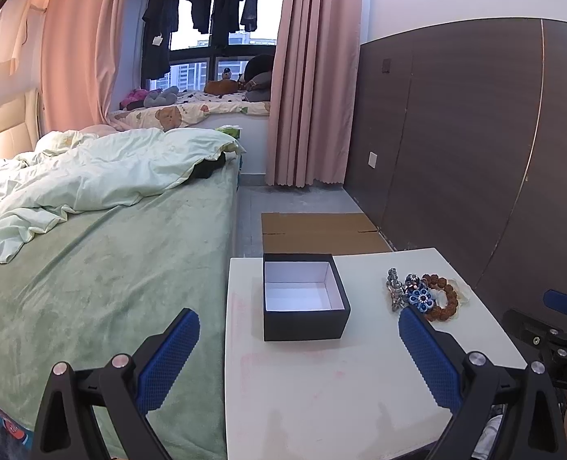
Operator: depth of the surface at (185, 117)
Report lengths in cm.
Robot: Close to 161.7 cm.
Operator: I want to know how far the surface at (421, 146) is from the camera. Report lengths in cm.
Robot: The camera is 99.7 cm from the surface at (421, 146).
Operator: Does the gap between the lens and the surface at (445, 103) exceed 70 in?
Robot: no
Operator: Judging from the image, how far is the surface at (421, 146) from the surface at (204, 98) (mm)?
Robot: About 1834 mm, straight-line.
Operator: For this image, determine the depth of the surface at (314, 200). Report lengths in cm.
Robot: 179.5 cm.
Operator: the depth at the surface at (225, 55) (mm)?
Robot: It's about 2154 mm away.
